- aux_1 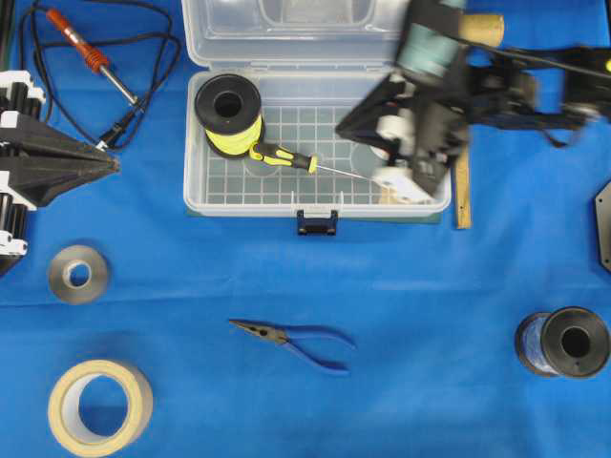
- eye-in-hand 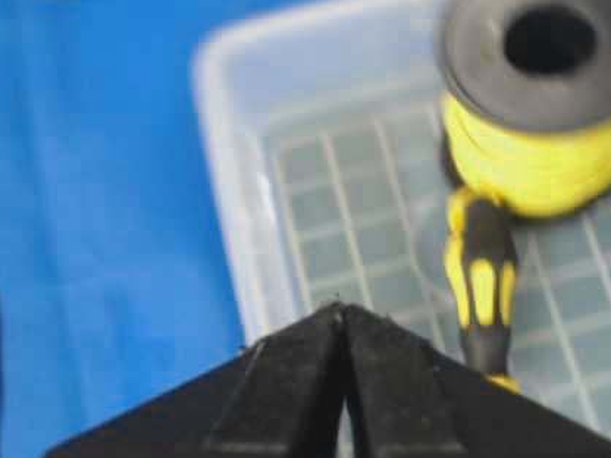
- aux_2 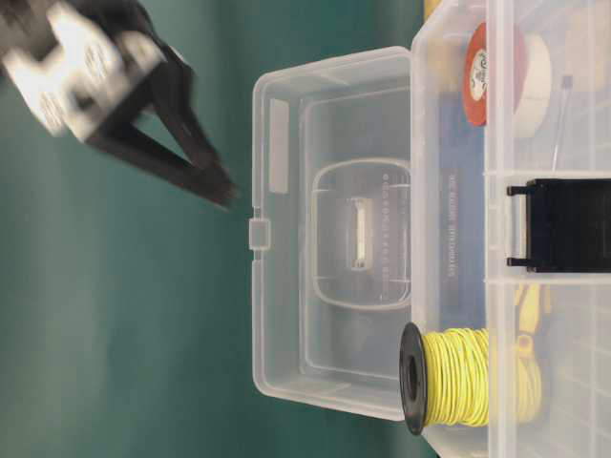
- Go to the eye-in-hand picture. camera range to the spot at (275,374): 0.116 metres
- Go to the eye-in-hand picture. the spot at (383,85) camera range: 0.425 metres
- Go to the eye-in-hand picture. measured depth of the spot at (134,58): 0.467 metres
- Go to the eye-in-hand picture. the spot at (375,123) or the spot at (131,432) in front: the spot at (131,432)
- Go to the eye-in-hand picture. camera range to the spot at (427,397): 0.105 metres
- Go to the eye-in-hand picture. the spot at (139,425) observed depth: 0.098 metres
